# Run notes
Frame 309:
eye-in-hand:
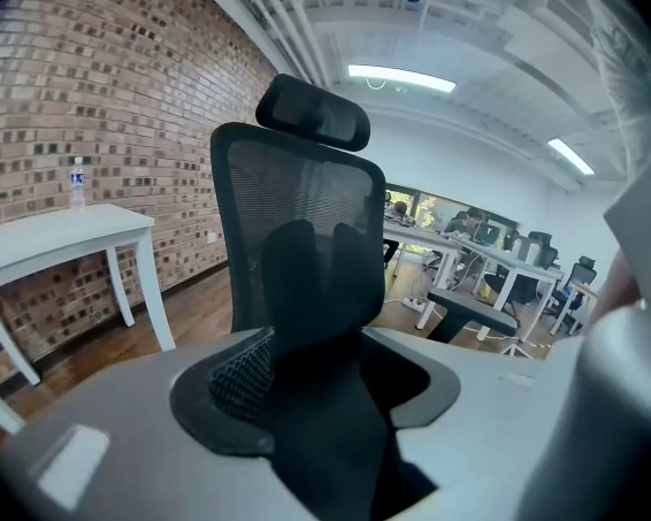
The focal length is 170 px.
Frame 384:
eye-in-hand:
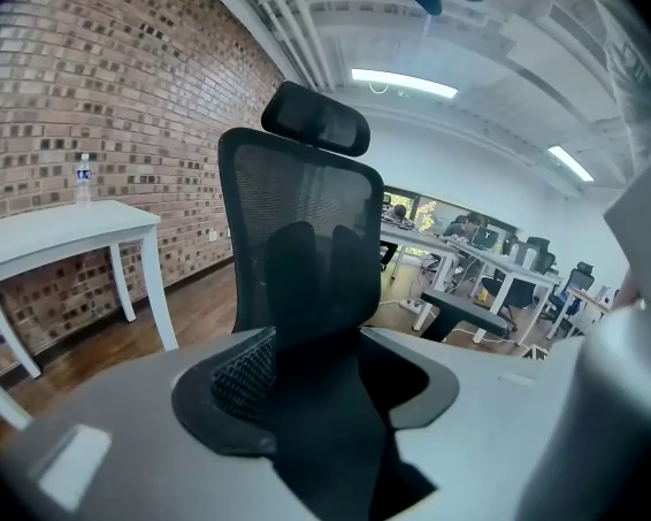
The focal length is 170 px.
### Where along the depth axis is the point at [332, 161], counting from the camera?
Approx. 18.4 inches.

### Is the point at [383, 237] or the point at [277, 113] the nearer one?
The point at [277, 113].

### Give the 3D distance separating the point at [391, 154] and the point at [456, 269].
Approx. 87.8 inches.

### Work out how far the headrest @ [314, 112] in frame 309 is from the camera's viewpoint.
Approx. 14.9 inches.

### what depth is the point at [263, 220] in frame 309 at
Approx. 13.1 inches.

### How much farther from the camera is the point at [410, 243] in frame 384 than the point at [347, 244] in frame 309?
25.9 inches.

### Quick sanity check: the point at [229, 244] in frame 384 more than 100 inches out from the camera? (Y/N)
N.

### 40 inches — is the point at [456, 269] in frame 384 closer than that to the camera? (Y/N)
N.

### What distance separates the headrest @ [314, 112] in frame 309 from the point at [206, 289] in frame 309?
Approx. 58.6 inches.

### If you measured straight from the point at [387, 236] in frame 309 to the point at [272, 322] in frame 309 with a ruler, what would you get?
Approx. 38.1 inches.

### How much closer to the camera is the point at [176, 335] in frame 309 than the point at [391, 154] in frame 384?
76.1 inches.

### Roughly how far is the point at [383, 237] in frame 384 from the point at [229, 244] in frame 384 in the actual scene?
Approx. 59.0 inches.

